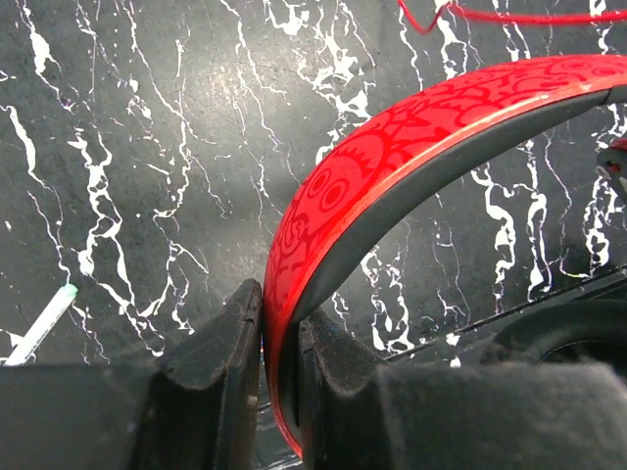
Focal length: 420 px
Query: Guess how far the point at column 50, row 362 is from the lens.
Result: It's 34.1 centimetres away.
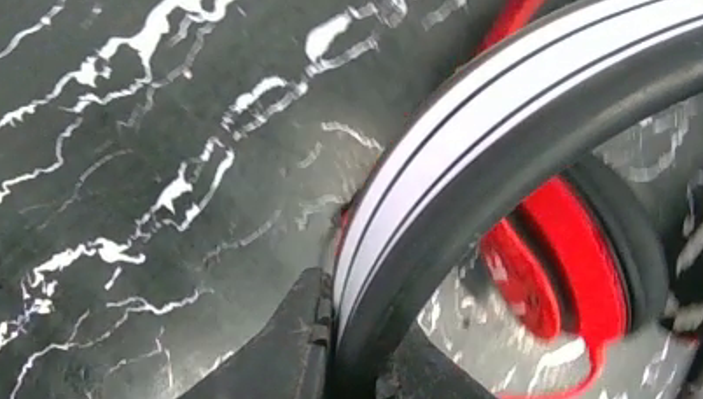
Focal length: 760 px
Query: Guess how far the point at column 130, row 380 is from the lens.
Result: It's 35.4 centimetres away.
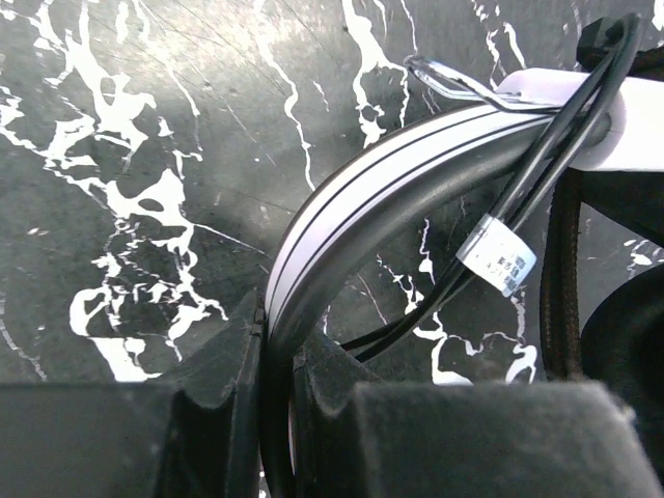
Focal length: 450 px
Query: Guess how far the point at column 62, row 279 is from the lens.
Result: It's 16.1 centimetres away.
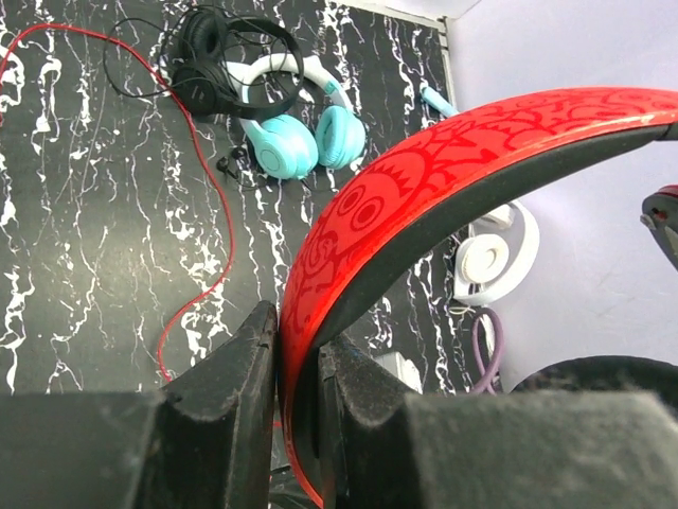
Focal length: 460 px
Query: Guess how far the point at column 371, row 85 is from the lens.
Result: It's 78.5 centimetres away.
